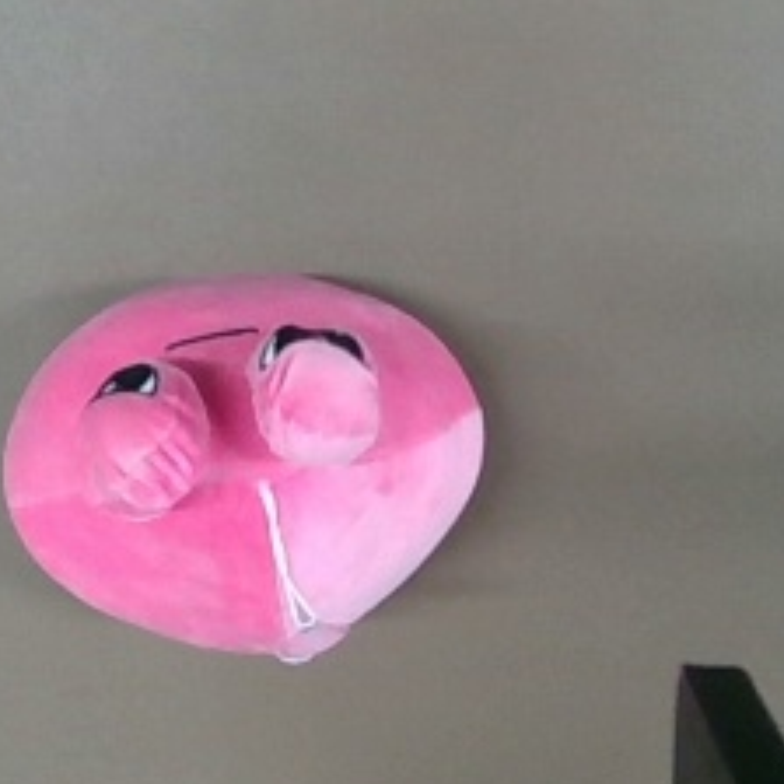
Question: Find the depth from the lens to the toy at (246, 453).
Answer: 0.475 metres

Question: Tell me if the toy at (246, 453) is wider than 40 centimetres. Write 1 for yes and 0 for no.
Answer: 0

